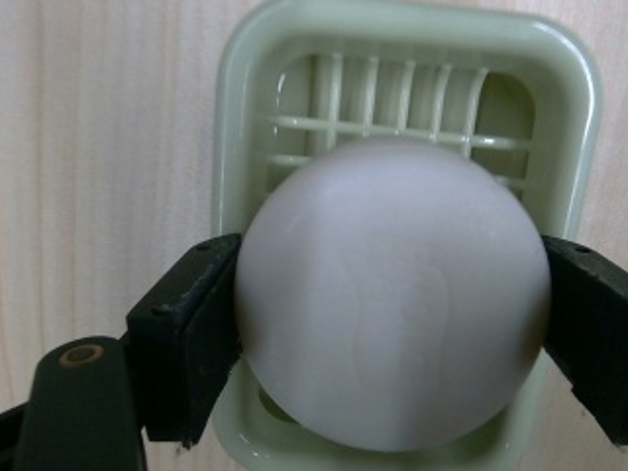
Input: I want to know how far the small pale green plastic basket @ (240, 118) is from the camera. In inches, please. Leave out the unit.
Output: 3.9
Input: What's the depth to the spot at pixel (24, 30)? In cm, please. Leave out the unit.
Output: 12.6
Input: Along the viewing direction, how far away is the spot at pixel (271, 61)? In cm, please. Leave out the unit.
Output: 9.8
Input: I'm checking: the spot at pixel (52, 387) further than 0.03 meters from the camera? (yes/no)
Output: Yes
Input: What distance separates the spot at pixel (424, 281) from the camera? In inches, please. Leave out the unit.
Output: 2.8
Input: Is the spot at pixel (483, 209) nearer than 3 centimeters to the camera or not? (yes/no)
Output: No
